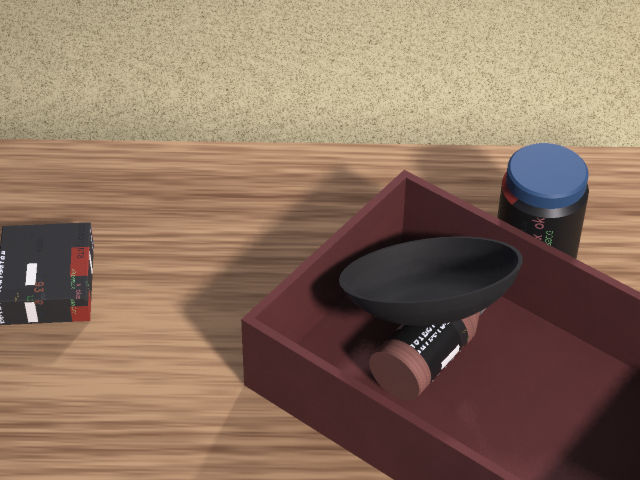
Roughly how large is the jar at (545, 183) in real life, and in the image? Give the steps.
True span ≈ 7.5 cm
Endpoints: (535, 237), (553, 144)
Span in pixels = √((553 − 535)² + (237 − 144)²) = 95 px
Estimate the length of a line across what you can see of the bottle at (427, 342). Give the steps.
True span ≈ 4.0 cm
Endpoints: (410, 325), (448, 363)
Span in pixels = √((448 − 410)² + (363 − 325)²) = 54 px
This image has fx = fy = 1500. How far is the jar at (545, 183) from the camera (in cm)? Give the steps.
Distance from the camera = focal length × true span ÷ span in pixels = 1500 × 7.5 ÷ 95 = 118.4 cm
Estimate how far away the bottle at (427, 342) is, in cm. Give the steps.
Distance from the camera = focal length × true span ÷ span in pixels = 1500 × 4.0 ÷ 54 = 111.1 cm
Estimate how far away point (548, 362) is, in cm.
113.8
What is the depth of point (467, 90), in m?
2.40
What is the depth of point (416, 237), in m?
1.21
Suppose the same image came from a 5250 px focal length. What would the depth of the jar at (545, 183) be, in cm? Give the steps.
Distance from the camera = focal length × true span ÷ span in pixels = 5250 × 7.5 ÷ 95 = 414.5 cm
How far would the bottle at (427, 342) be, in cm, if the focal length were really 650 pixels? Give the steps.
Distance from the camera = focal length × true span ÷ span in pixels = 650 × 4.0 ÷ 54 = 48.1 cm
